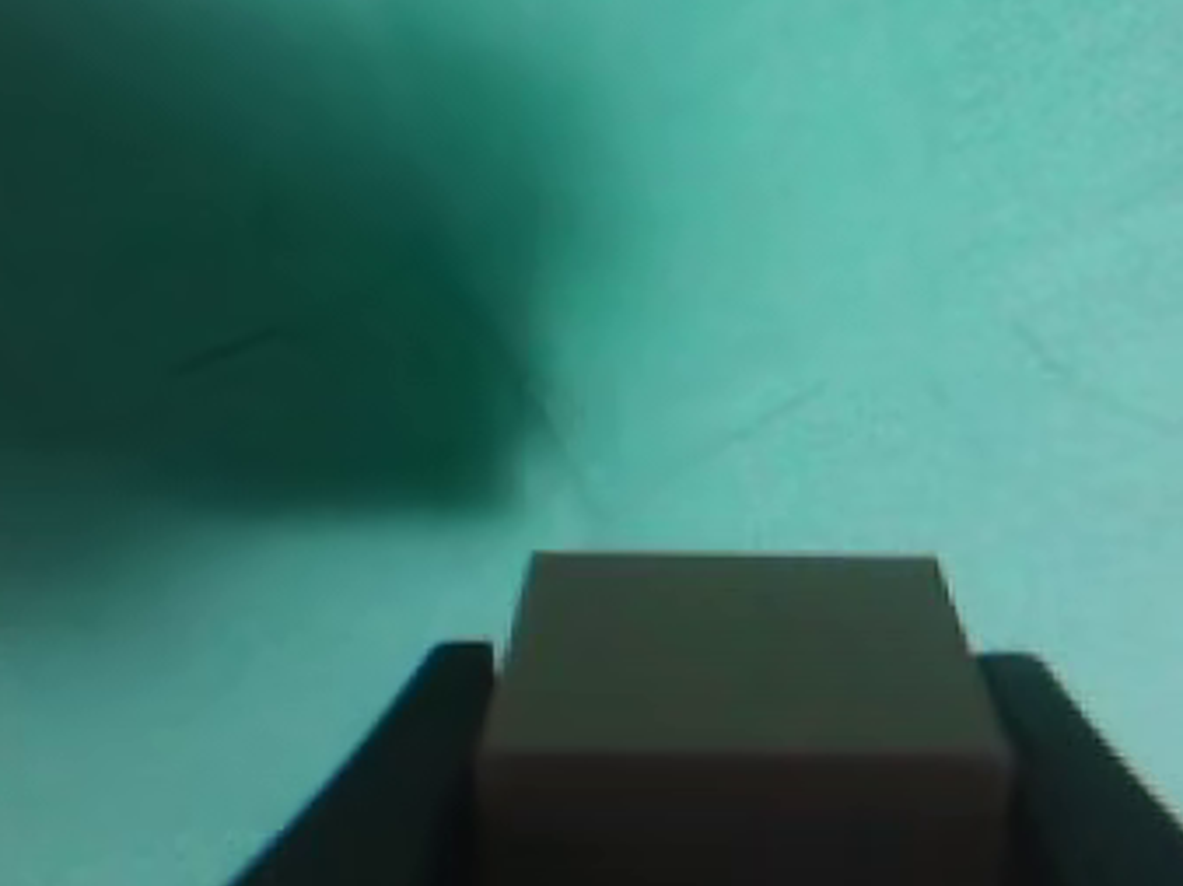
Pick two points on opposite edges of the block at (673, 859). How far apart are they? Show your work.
Actual size ≈ 2.9 cm
Edge pixels: (481, 859), (1002, 859)
Size in the image = 1002 − 481 = 521 px
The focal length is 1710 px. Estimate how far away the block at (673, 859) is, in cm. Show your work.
Depth = focal length × actual size ÷ size in the image = 1710 × 2.9 ÷ 521 = 9.5 cm
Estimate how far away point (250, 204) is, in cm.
17.1
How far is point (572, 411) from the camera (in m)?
0.176
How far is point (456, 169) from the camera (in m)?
0.172
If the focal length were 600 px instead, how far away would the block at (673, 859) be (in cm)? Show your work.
Depth = focal length × actual size ÷ size in the image = 600 × 2.9 ÷ 521 = 3.3 cm
